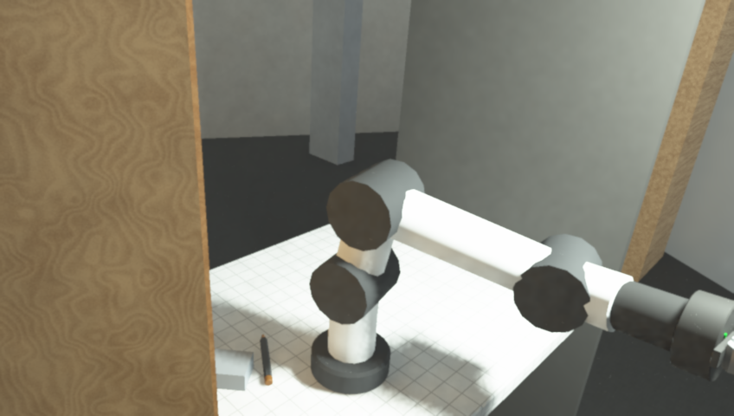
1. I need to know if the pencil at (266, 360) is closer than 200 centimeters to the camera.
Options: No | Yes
Yes
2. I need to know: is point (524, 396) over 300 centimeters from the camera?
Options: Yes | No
No
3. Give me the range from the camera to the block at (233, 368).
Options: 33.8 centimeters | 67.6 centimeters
67.6 centimeters
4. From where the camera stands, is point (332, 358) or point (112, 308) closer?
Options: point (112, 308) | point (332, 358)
point (112, 308)
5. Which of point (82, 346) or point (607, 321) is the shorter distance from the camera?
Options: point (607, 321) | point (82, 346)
point (82, 346)
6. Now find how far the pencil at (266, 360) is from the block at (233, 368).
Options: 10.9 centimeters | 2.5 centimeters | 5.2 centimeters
5.2 centimeters
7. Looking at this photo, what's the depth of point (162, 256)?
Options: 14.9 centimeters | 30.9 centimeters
30.9 centimeters
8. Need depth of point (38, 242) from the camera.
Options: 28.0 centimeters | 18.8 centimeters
28.0 centimeters
